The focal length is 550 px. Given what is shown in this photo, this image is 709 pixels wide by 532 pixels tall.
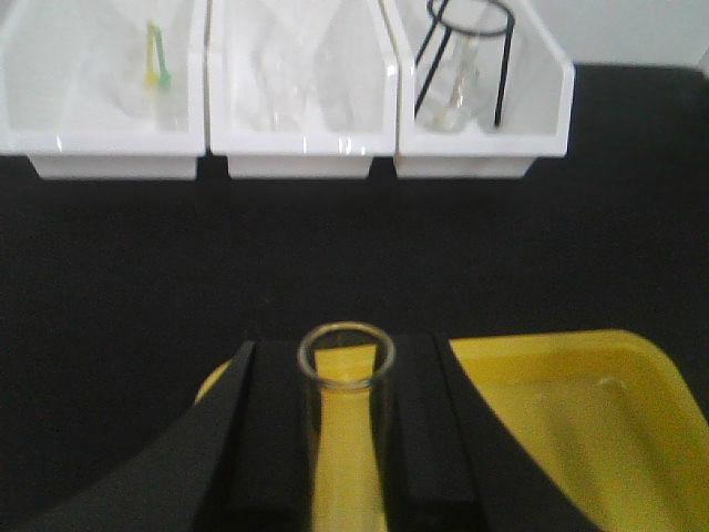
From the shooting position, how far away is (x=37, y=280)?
41.9cm

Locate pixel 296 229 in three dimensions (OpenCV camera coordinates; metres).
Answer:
(-0.041, -0.011, 0.479)

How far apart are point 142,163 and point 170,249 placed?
0.09 m

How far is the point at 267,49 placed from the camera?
612 millimetres

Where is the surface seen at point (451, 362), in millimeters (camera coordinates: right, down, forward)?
(20, 22, 100)

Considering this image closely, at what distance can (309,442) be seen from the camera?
3.47 inches

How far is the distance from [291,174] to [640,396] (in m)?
0.34

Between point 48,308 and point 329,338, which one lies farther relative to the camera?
point 48,308

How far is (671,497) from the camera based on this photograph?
366 millimetres

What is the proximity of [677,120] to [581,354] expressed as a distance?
0.41m

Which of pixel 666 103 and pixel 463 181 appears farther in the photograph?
pixel 666 103

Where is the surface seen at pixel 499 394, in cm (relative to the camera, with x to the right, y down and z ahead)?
(11.3, 11.0, 39.9)

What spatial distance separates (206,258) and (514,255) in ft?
0.88

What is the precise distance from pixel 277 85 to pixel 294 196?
0.501 ft

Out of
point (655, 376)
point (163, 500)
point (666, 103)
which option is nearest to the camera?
point (163, 500)

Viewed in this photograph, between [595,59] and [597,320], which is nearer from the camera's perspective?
[597,320]

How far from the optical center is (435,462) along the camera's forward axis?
0.08m

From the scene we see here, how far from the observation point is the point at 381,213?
503 mm

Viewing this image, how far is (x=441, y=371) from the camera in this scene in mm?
97

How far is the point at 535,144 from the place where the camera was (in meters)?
0.49

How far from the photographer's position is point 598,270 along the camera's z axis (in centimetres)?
48.8

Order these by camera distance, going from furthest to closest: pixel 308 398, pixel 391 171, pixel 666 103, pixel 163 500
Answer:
1. pixel 666 103
2. pixel 391 171
3. pixel 308 398
4. pixel 163 500

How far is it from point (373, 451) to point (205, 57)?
412mm
